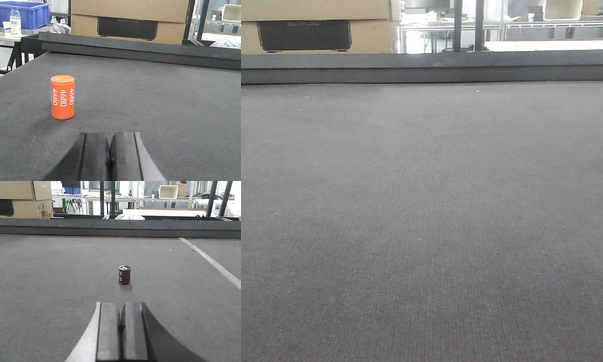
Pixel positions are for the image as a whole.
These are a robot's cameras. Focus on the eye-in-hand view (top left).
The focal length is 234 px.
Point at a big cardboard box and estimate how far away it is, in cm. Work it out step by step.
Position in the image: (130, 12)
Edge pixels: (70, 7), (186, 16)
Span in pixels = sqrt((186 - 70)**2 + (16 - 7)**2) = 116 px
Actual span ~ 46.5 cm
Depth = focal length * actual span / span in pixels = 234 * 46.5 / 116 = 93.8 cm
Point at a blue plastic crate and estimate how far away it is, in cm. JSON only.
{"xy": [30, 17], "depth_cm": 161.9}
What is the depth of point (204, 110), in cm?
56.5
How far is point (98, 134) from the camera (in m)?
0.107
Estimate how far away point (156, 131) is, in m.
0.452
